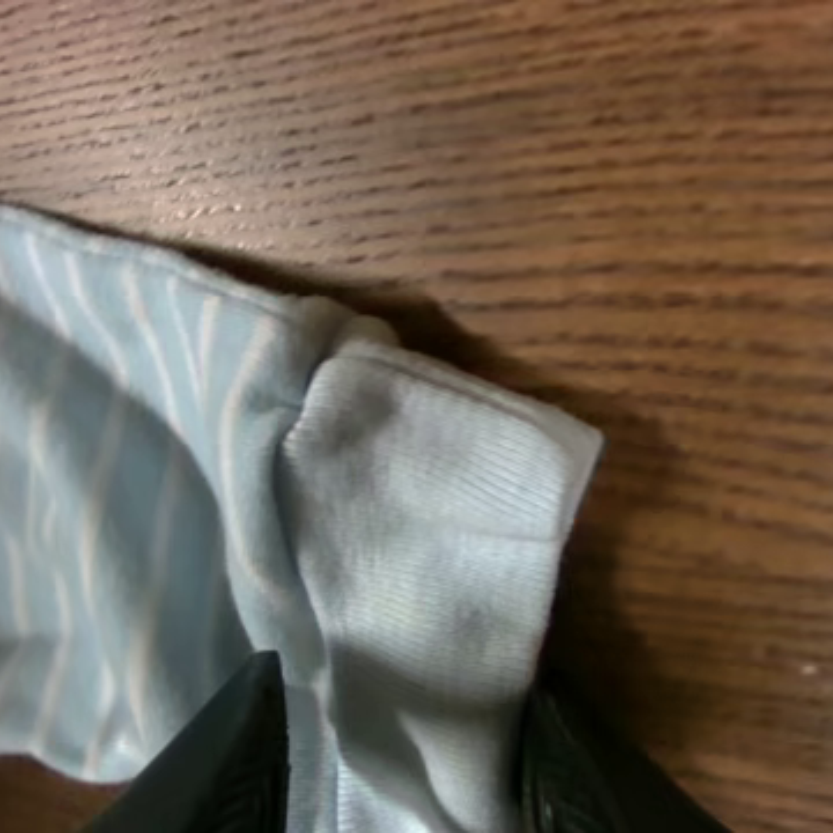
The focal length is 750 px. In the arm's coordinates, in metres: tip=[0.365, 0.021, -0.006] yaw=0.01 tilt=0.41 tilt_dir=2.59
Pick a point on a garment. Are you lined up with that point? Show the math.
Garment: pixel (79, 470)
Where the gripper would land: (417, 689)
Offset right in the image ~ -0.058 m
Offset up in the image ~ 0.021 m
Image right, in the arm's axes = (cos(yaw), sin(yaw)) = (cos(0.01), sin(0.01)) = (1.000, 0.010)
Image up, in the arm's axes = (-sin(yaw), cos(yaw)) = (-0.010, 1.000)
Move = offset right * image right + offset up * image up = -0.058 * (1.000, 0.010) + 0.021 * (-0.010, 1.000) = (-0.058, 0.020) m
New position = tip + move = (0.365, 0.021) + (-0.058, 0.020) = (0.307, 0.041) m
Length of the move = sqrt((-0.058)**2 + 0.020**2) = 0.061 m
Lined up (within 0.02 m)? 0.061 >= 0.02, so no
